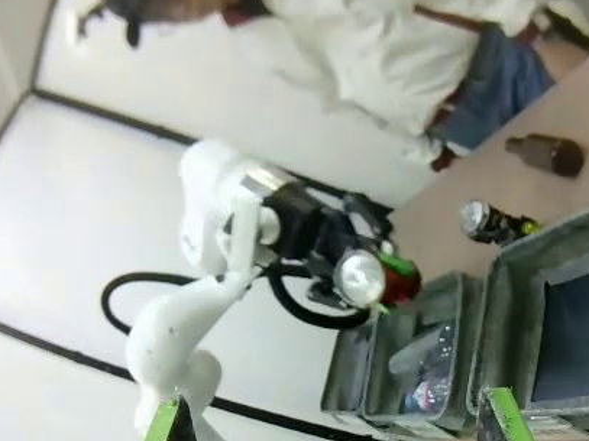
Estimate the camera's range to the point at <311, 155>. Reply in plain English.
From the lens, the point at <311, 155> is about 202.7 centimetres away.
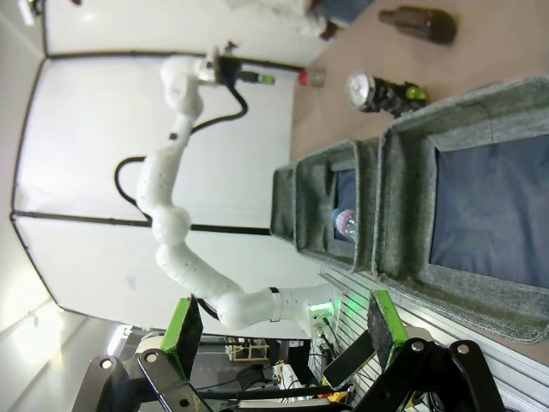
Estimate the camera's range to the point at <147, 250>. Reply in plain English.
From the lens, the point at <147, 250> is about 144.4 centimetres away.
